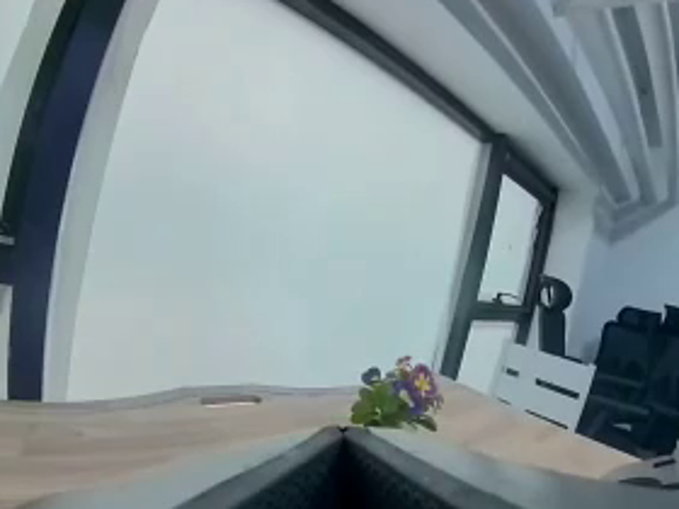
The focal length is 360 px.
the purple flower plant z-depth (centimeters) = 50.9
